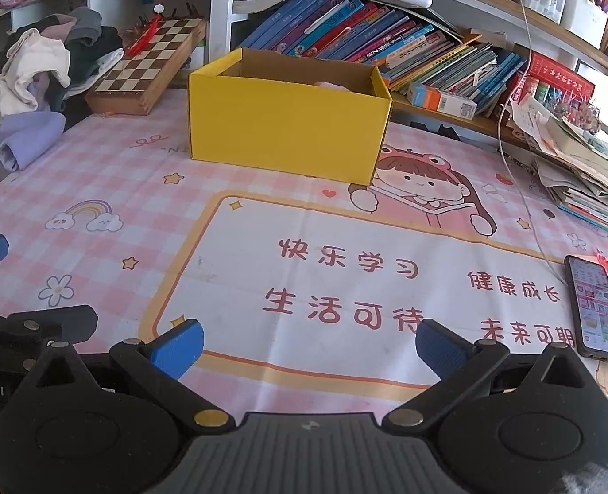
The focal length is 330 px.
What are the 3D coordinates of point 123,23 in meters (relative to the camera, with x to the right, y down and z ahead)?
(-0.530, -0.650, 0.693)

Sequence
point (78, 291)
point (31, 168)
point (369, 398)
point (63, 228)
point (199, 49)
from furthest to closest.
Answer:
point (199, 49) → point (31, 168) → point (63, 228) → point (78, 291) → point (369, 398)

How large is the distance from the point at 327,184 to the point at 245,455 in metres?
0.372

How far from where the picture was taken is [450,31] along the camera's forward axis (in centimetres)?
55.6

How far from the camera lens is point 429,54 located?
57.8cm

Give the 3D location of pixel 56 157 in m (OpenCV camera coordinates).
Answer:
(-0.382, -0.137, 0.389)

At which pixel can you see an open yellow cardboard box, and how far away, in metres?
[288, 126], 0.363 metres

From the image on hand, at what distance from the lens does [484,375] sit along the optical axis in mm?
67

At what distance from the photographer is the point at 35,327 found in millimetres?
86

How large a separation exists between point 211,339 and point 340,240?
159mm

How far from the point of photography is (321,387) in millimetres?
213

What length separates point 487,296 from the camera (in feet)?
0.961

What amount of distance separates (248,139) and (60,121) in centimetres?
33.1

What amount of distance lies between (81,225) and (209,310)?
7.25 inches

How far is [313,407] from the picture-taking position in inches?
7.94

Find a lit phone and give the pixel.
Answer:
[593, 307]

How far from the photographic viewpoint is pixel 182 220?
319mm

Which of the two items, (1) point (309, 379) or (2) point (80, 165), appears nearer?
(1) point (309, 379)

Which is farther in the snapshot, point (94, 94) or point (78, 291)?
point (94, 94)

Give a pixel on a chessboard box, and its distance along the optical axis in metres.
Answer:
[150, 64], 0.504 metres
